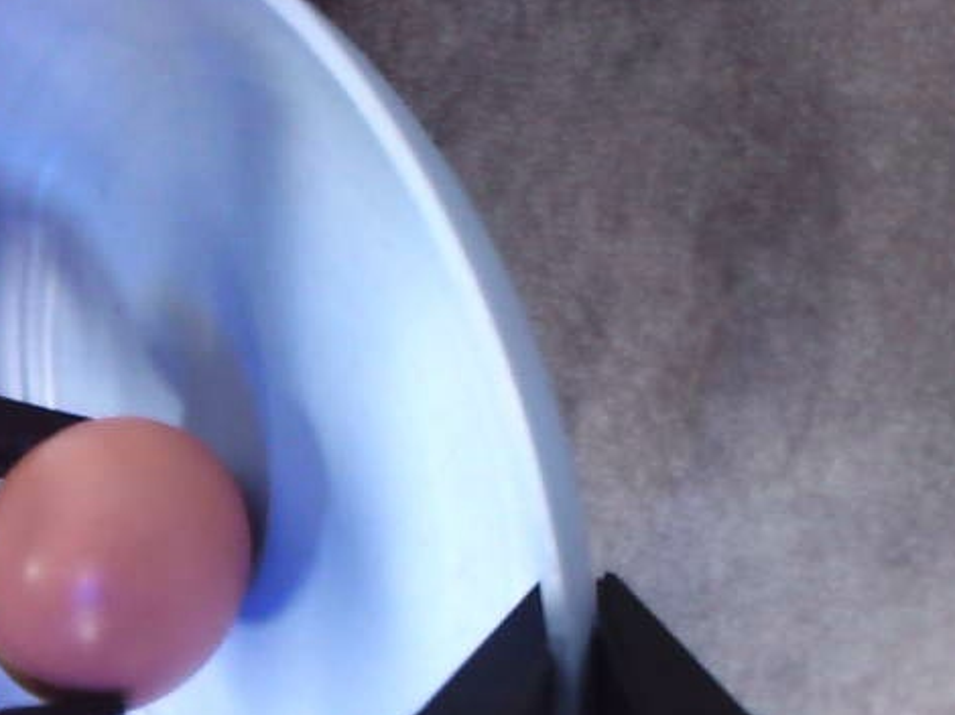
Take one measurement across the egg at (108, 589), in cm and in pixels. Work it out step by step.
Real span ≈ 5.1 cm
Edges: (97, 692), (129, 417)
Span in the image = √((129 - 97)² + (692 - 417)²) = 277 px
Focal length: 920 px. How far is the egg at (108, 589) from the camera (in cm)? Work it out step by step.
Depth = focal length × real span / span in the image = 920 × 5.1 / 277 = 16.9 cm
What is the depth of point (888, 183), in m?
0.187
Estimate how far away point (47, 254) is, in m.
0.207
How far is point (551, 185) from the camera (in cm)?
23.7
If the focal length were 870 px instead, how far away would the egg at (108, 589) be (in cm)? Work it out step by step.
Depth = focal length × real span / span in the image = 870 × 5.1 / 277 = 16.0 cm
